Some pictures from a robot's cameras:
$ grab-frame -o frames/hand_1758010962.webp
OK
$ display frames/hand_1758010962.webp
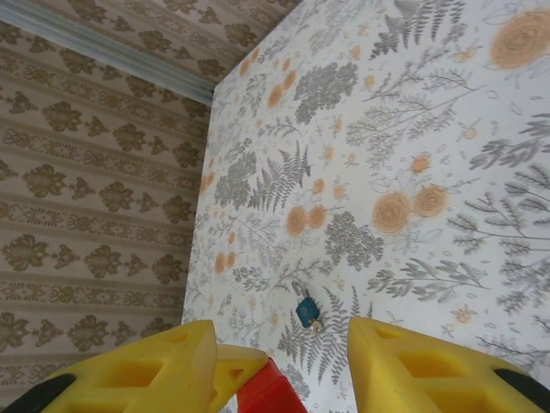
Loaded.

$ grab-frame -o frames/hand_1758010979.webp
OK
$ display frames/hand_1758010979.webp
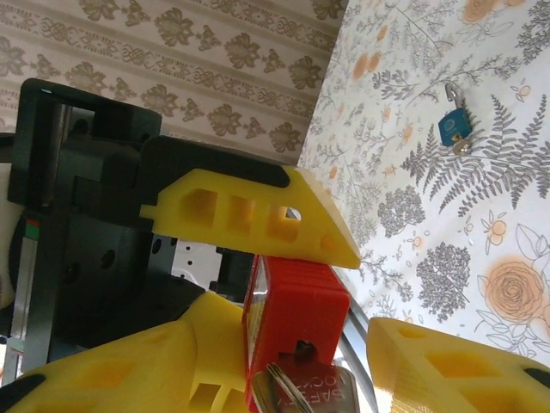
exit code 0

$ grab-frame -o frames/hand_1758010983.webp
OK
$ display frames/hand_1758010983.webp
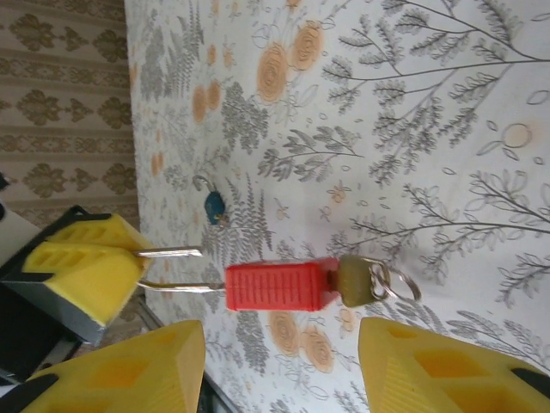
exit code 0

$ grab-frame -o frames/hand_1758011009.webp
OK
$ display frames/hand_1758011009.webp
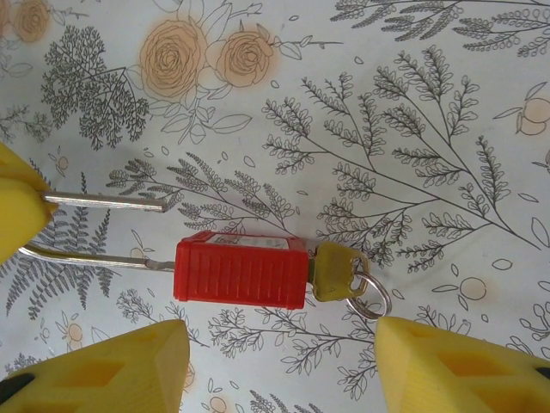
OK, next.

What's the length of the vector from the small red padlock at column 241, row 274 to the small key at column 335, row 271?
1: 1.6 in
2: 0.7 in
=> 1
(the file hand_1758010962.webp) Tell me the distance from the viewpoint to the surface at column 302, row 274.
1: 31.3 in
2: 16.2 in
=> 2
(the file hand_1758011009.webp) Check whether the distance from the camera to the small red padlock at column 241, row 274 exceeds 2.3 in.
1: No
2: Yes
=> 2
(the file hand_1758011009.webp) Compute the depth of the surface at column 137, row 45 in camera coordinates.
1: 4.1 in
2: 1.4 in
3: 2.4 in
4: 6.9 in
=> 4
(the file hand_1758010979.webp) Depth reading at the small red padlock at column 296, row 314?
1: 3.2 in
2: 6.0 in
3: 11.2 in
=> 1
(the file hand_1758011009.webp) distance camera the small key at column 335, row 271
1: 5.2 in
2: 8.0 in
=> 1
